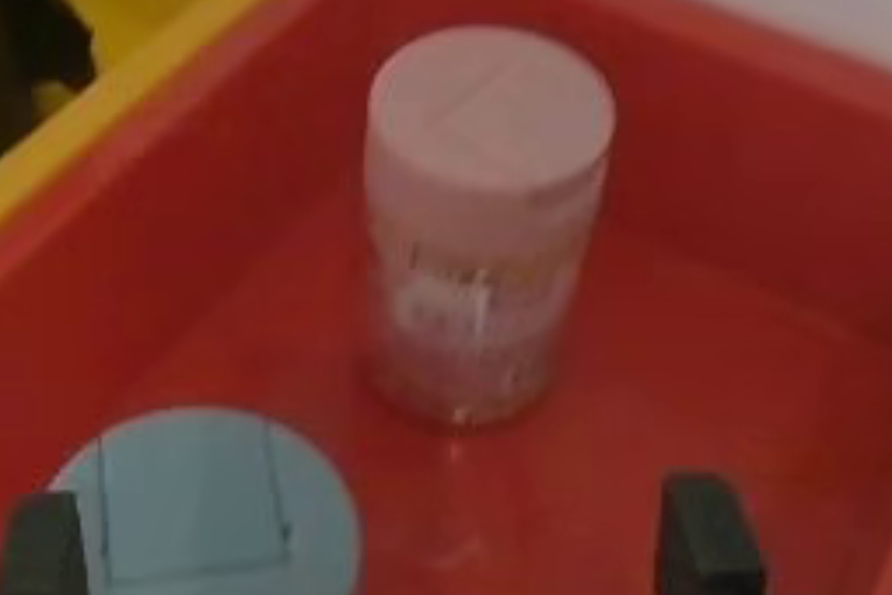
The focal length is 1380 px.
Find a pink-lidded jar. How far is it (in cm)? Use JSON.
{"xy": [487, 117], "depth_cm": 27.6}
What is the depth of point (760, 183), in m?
0.331
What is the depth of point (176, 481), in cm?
21.1
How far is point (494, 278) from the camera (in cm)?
28.0
